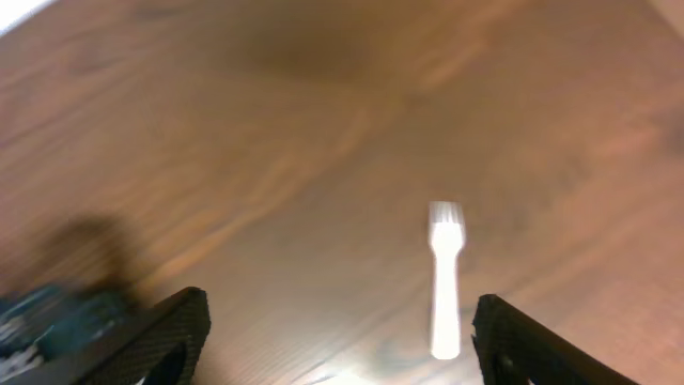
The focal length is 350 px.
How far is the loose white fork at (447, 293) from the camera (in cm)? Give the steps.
Actual size ~ 16.1 cm
Edges: (447, 201), (447, 359)
Size in the image = 359 - 201 = 158 px
Distance from the camera = focal length * actual size / size in the image = 350 * 16.1 / 158 = 35.7 cm
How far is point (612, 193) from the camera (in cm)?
36.0
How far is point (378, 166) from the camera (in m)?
0.369
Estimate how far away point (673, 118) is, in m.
0.365
